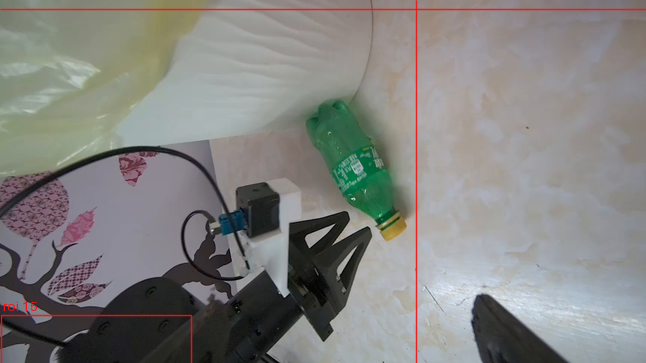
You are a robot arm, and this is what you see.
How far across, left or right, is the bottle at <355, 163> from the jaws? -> right 9 mm
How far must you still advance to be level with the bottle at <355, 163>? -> approx. 189 mm
